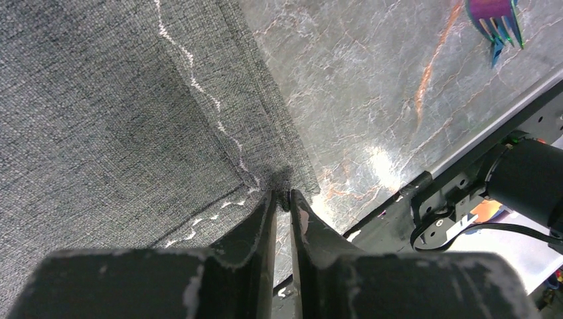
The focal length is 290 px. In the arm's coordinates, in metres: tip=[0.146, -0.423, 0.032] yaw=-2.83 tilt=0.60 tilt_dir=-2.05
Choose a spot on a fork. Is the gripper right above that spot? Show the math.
Fork: at (491, 13)
Spot straight below the gripper: (267, 179)
Gap right in the picture ≈ 0.146 m
Gap up in the picture ≈ 0.084 m
Picture right, in the arm's axes = (cos(yaw), sin(yaw)) = (cos(-2.83), sin(-2.83)) = (-0.952, -0.307)
Picture up, in the arm's axes = (-sin(yaw), cos(yaw)) = (0.307, -0.952)
Move = gap right * picture right + gap up * picture up = 0.146 * (-0.952, -0.307) + 0.084 * (0.307, -0.952) = (-0.113, -0.125) m
Target = tip + move = (0.146, -0.423) + (-0.113, -0.125) = (0.033, -0.548) m
Distance to move = sqrt((-0.113)^2 + (-0.125)^2) = 0.169 m
Lined up (within 0.02 m)? 0.169 >= 0.02, so no
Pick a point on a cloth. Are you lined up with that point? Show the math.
Cloth: at (149, 136)
Spot straight below the gripper: (267, 179)
Gap right in the picture ≈ -0.055 m
Gap up in the picture ≈ 0.038 m
Picture right, in the arm's axes = (cos(yaw), sin(yaw)) = (cos(-2.83), sin(-2.83)) = (-0.952, -0.307)
Picture up, in the arm's axes = (-sin(yaw), cos(yaw)) = (0.307, -0.952)
Move = gap right * picture right + gap up * picture up = -0.055 * (-0.952, -0.307) + 0.038 * (0.307, -0.952) = (0.064, -0.019) m
Target = tip + move = (0.146, -0.423) + (0.064, -0.019) = (0.210, -0.442) m
Distance to move = sqrt(0.064^2 + (-0.019)^2) = 0.067 m
Lined up (within 0.02 m)? 0.067 >= 0.02, so no
